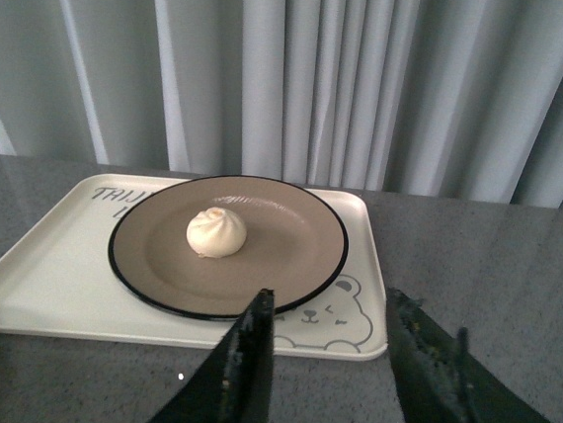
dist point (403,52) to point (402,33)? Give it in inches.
0.9 in

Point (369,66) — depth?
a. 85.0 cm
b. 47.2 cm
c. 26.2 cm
b

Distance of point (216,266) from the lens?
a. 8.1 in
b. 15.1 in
b

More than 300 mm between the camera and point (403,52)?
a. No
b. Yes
b

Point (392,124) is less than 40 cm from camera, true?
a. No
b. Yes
a

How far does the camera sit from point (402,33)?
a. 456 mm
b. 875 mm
a

